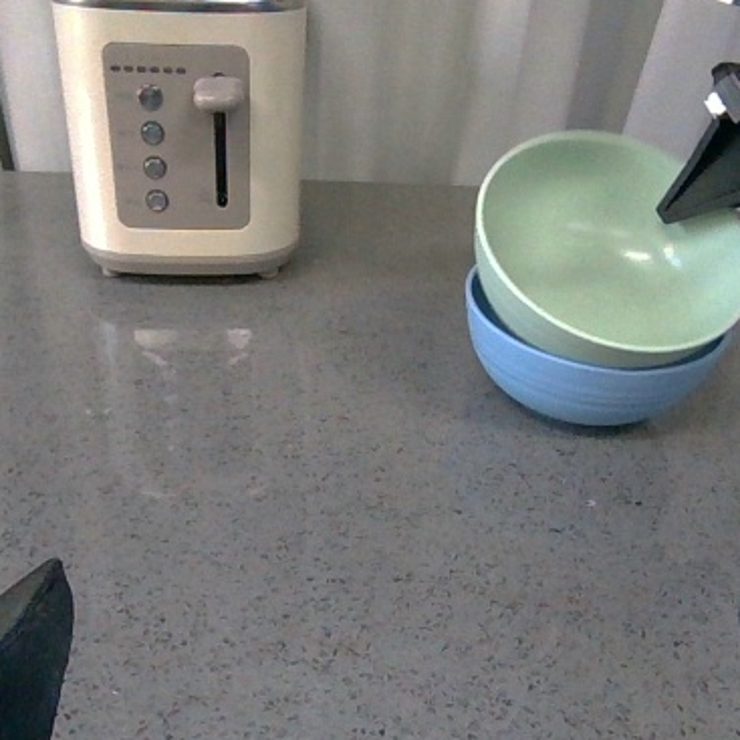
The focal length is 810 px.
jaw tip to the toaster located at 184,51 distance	43.9 cm.
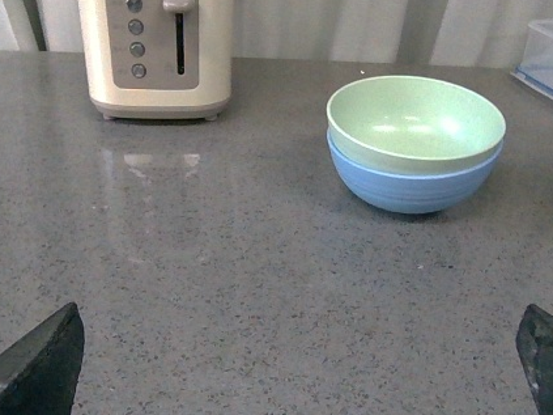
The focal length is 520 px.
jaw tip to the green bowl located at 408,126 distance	41.7 cm.
